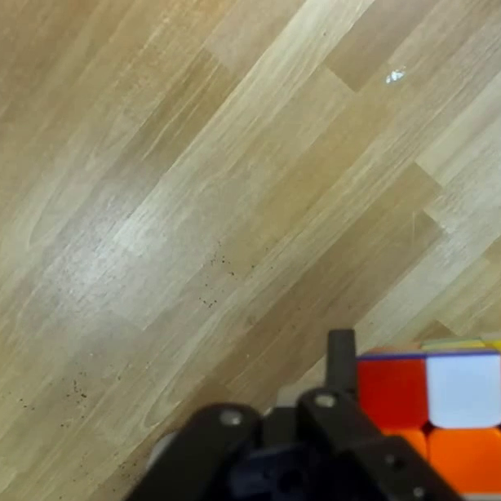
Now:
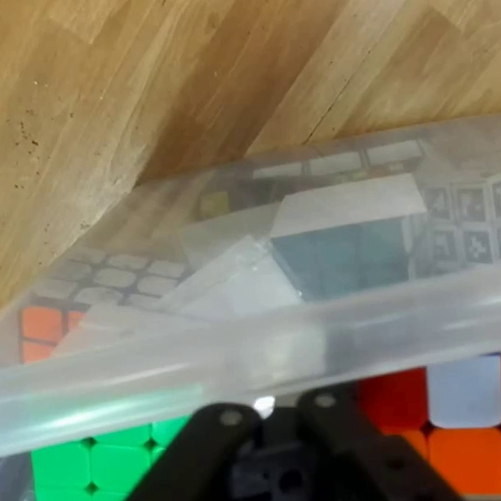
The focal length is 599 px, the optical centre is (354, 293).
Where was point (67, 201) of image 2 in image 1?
[105, 438]
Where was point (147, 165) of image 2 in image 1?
[179, 415]
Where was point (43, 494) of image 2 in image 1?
out of view
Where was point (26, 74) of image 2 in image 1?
[84, 348]
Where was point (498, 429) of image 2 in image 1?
moved
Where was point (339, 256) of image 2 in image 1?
out of view
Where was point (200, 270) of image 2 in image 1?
out of view
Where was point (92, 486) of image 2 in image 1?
out of view
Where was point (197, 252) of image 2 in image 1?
out of view
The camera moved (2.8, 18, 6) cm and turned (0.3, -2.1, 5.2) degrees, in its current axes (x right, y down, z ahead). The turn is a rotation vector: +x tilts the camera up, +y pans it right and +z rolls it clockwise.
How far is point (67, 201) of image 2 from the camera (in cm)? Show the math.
Match in image 1: (105, 438)
Lens distortion: small
Without the rotation = (105, 438) rotated by (-0.3, 2.1, -5.2) degrees = (144, 460)
Disparity in y = 460 − 201 = 259 px
Pixels from centre = 460 − 293 = 167 px
Depth = (focal length × move down − pixels from centre × move ahead) / disparity = (599 × 18 − 167 × 6) / 259 = (10782 − 1002) / 259 = 9780 / 259 = 37.8 cm
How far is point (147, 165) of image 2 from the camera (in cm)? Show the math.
Match in image 1: (179, 415)
Lens distortion: small
Without the rotation = (179, 415) rotated by (-0.3, 2.1, -5.2) degrees = (214, 431)
Disparity in y = 431 − 165 = 266 px
Pixels from centre = 431 − 293 = 138 px
Depth = (focal length × move down − pixels from centre × move ahead) / disparity = (599 × 18 − 138 × 6) / 266 = (10782 − 828) / 266 = 9954 / 266 = 37.4 cm
